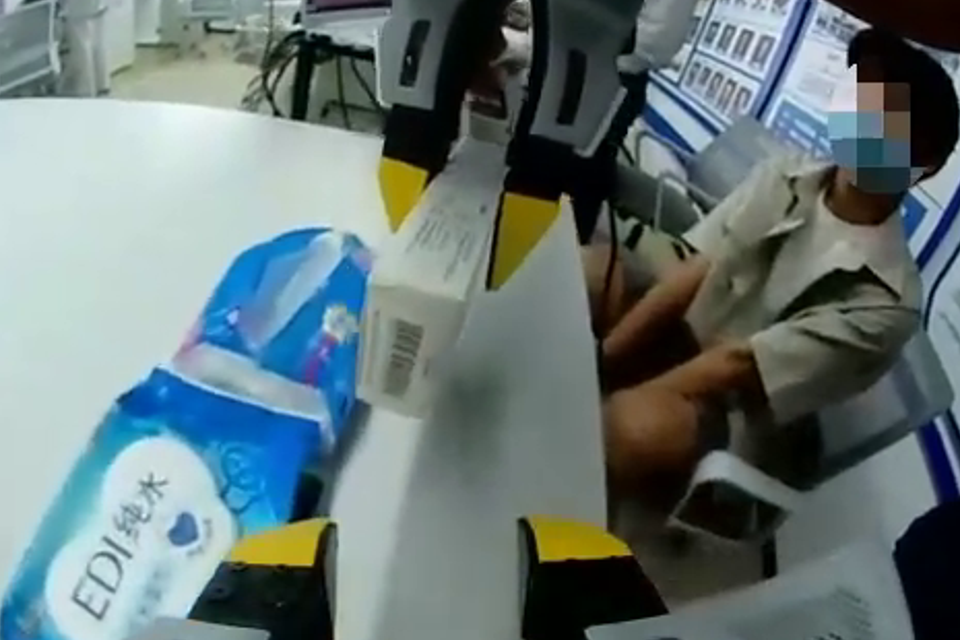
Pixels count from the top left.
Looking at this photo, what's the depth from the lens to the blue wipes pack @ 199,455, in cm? about 17.3 cm
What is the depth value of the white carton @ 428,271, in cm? about 12.2 cm
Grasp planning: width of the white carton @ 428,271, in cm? about 2.9 cm
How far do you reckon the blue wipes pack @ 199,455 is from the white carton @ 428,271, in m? about 0.138 m
